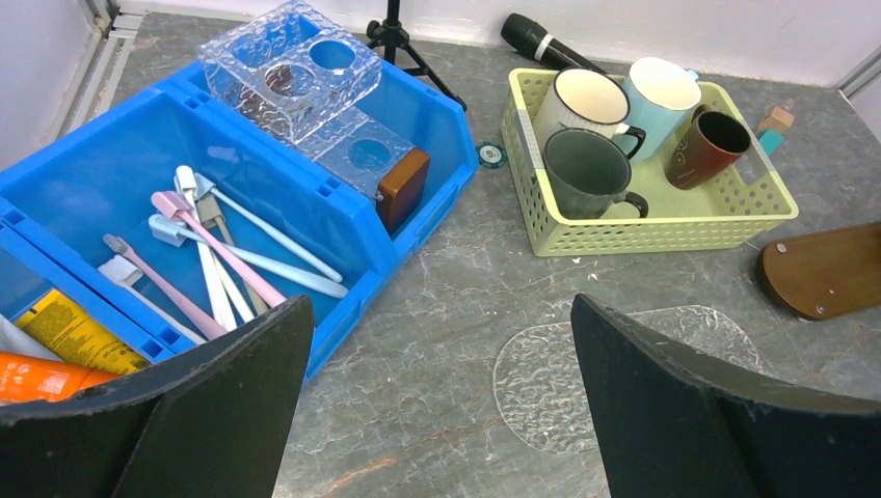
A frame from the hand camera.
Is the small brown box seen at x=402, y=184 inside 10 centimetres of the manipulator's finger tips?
No.
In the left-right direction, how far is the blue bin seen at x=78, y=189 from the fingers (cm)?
About 27.9 centimetres left, I think.
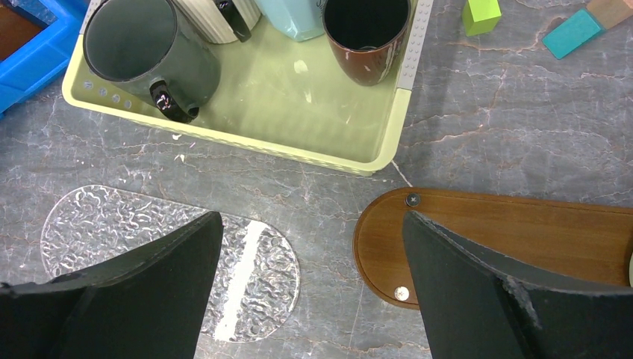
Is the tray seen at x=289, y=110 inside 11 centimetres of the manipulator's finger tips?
No.
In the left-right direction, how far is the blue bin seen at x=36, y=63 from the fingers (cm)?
About 29.7 centimetres left, I think.
